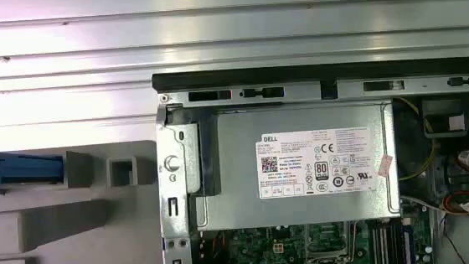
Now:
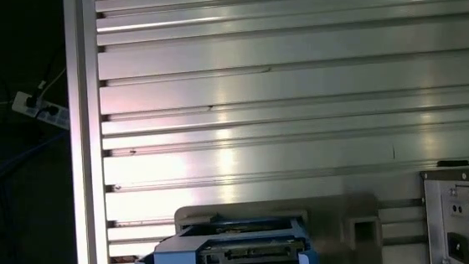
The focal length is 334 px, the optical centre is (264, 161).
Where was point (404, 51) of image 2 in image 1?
[190, 7]
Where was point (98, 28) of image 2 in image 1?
out of view
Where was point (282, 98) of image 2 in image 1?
[72, 50]
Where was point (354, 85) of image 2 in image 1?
[141, 38]
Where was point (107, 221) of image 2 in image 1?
out of view
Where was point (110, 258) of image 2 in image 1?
out of view
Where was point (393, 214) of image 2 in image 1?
hidden
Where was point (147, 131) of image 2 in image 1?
out of view
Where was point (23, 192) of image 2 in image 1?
out of view
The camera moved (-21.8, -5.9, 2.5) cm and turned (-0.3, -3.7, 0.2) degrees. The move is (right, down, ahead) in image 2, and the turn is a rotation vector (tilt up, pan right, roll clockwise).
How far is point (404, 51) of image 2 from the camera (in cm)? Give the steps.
In image 1: (190, 7)
Lens distortion: small
With the camera's turn undone = (190, 7) rotated by (0.3, 3.7, -0.2) degrees = (212, 7)
Shift in x = 212 - 404 = -192 px
Pixels from centre = 212 - 264 = -52 px
Depth = (focal length * move right - pixels from centre * move ahead) / shift = (334 * (-21.8) - (-52) * 2.5) / (-192) = (-7281.2 - (-130)) / (-192) = -7151.2 / (-192) = 37.2 cm
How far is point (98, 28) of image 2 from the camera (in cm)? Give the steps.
In image 1: out of view, so can't triangulate
Estimated depth ~ 38.1 cm
